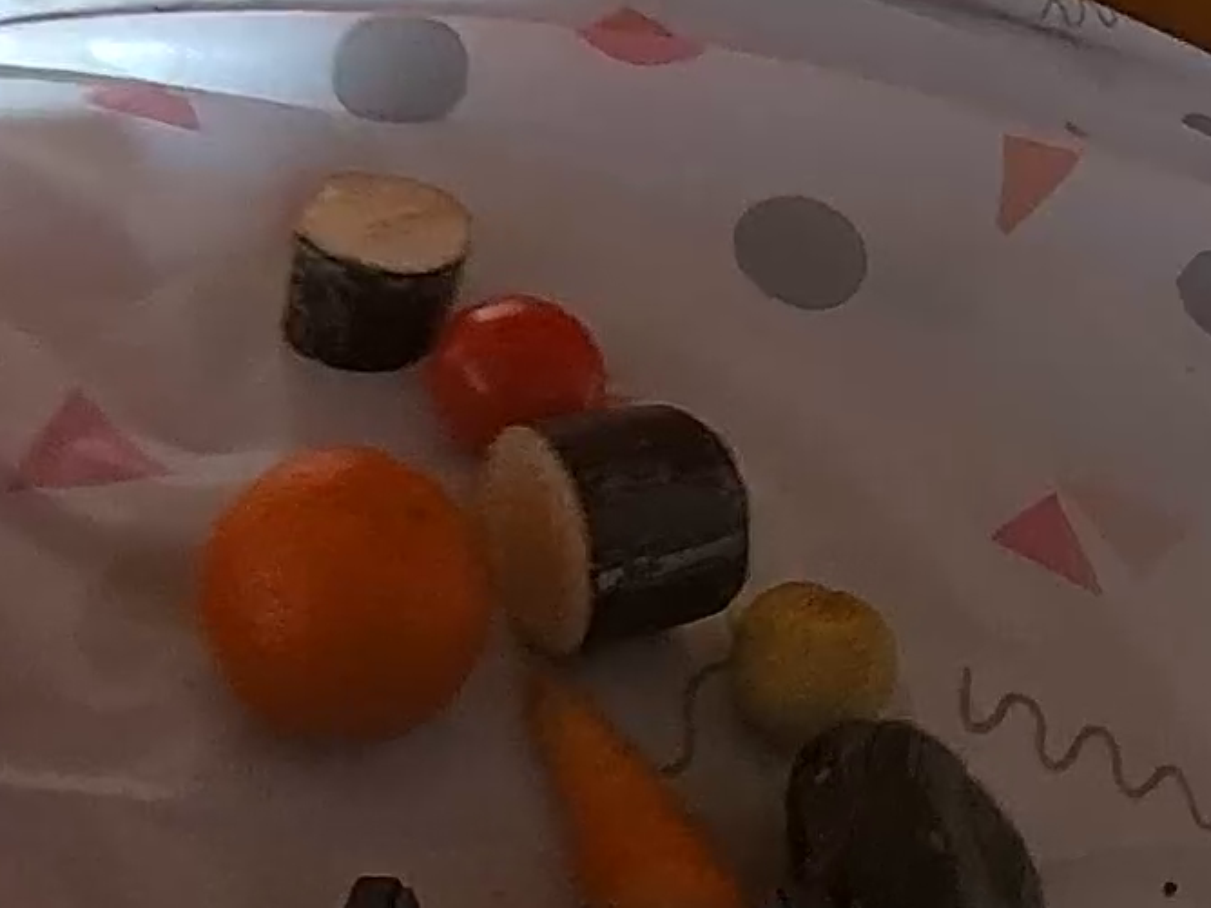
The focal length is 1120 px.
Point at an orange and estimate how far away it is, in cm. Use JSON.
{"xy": [345, 591], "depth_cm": 13.5}
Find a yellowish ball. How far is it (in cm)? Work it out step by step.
Position in the image: (816, 655)
Endpoints: (729, 694), (887, 621)
Apparent size = √((887 - 729)² + (694 - 621)²) = 174 px
Actual size ≈ 2.6 cm
Depth = focal length · actual size / apparent size = 1120 · 2.6 / 174 = 16.7 cm
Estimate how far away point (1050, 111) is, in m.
0.321
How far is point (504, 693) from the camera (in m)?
0.165
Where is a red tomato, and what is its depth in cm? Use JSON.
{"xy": [517, 365], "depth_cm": 17.9}
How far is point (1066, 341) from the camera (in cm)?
25.3
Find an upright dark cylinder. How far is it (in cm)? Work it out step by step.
Position in the image: (377, 274)
Endpoints: (290, 263), (461, 285)
Apparent size = √((461 - 290)² + (285 - 263)²) = 172 px
Actual size ≈ 3.0 cm
Depth = focal length · actual size / apparent size = 1120 · 3.0 / 172 = 19.5 cm
